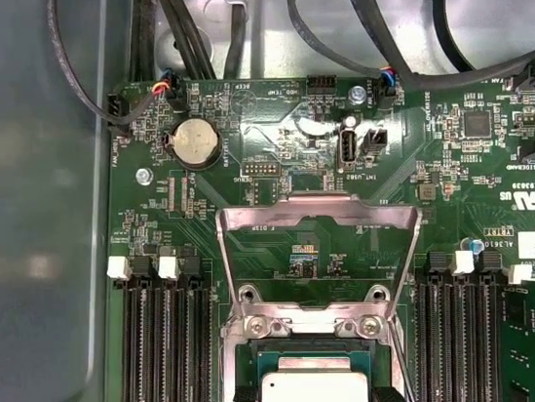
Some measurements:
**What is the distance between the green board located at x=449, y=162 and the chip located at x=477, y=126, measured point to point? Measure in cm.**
2.0 cm

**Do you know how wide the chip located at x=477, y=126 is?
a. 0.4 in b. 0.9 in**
a

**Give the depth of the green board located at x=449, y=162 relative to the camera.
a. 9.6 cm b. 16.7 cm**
b

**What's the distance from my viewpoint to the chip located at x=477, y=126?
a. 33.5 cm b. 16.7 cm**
b

